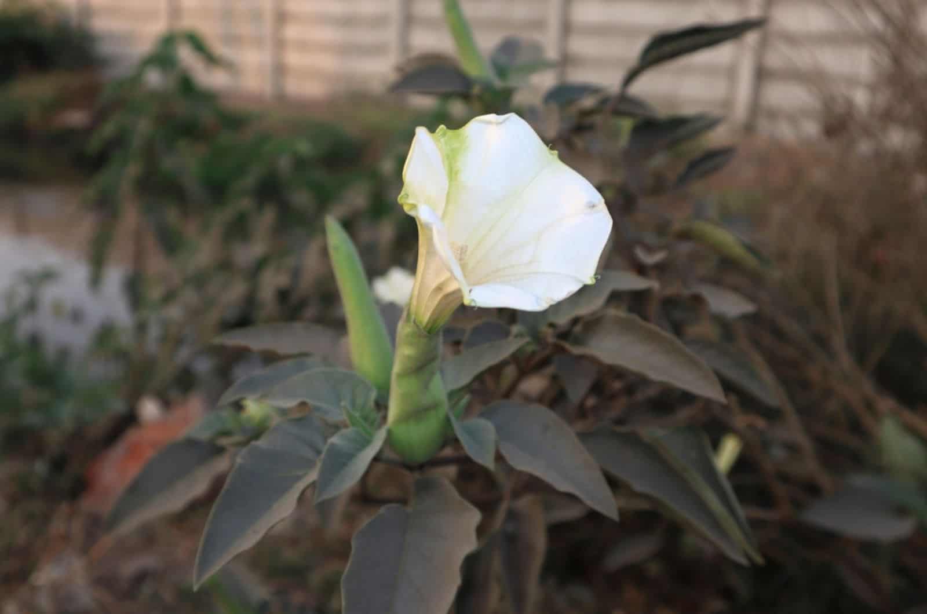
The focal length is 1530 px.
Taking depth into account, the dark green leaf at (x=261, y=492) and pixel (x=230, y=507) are 1.5cm apart.
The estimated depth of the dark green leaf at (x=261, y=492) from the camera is 67.5cm.
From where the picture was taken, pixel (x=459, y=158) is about 61.3cm away.
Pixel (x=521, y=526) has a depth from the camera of 84.0cm.
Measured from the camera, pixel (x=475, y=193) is 61.5cm away.
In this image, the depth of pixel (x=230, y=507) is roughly 66.7cm.
